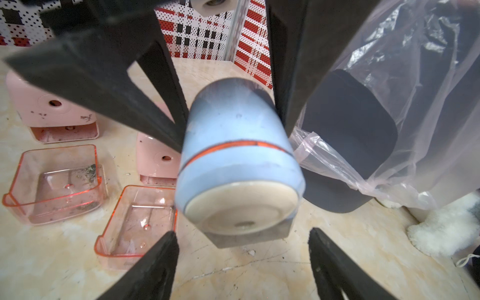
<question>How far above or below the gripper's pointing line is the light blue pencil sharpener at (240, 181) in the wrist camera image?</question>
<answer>Up: 2.1 in.</answer>
